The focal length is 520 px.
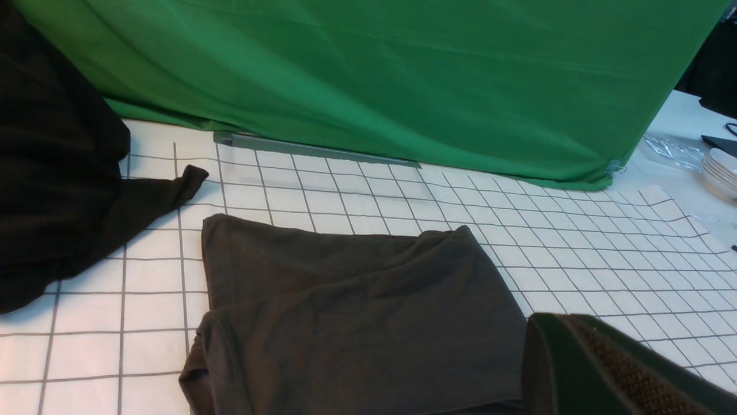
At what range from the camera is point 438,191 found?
2.438 ft

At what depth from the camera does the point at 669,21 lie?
0.74m

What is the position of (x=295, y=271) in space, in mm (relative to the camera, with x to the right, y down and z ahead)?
(-72, 55, 503)

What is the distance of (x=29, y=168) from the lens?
0.41 metres

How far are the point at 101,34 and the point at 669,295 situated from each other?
798 millimetres

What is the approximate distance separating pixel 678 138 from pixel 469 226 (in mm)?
970

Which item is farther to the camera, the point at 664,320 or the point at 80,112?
the point at 664,320

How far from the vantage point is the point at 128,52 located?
1.942 feet

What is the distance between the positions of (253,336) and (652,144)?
1.17 m

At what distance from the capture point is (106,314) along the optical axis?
41.4cm

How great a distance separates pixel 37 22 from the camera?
548 mm

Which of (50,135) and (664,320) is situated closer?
(50,135)

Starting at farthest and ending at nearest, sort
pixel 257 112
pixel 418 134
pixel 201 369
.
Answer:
pixel 418 134 > pixel 257 112 > pixel 201 369

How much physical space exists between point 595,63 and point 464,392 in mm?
546

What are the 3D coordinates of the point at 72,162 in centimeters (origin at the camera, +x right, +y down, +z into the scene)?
(-25.7, -4.5, 45.1)

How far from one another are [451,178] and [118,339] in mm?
519

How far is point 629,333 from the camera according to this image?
631mm

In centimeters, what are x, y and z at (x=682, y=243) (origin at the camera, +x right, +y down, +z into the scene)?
(52.5, 5.0, 88.1)

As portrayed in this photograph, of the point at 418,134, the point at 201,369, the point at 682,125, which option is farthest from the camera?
the point at 682,125

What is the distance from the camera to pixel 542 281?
65.5 cm

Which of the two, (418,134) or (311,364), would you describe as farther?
(418,134)

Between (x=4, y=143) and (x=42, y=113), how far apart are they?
0.05 m

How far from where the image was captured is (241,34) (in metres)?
0.61
